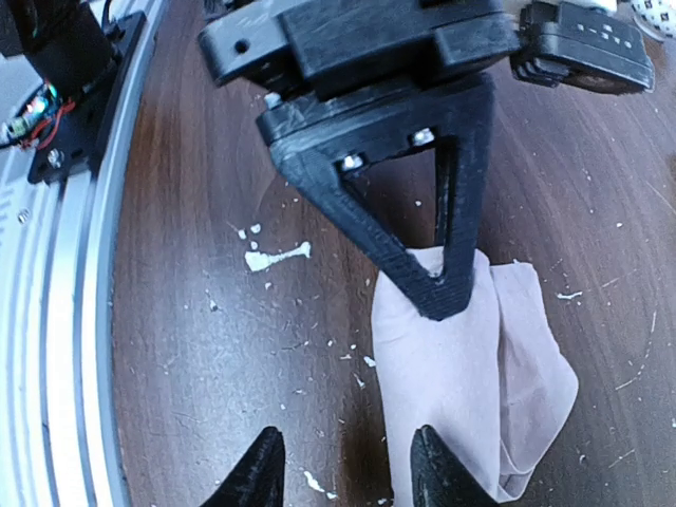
hand-frame displacement to the cloth seen at (484, 375) = Right by 5cm, up by 0cm, forward by 2cm
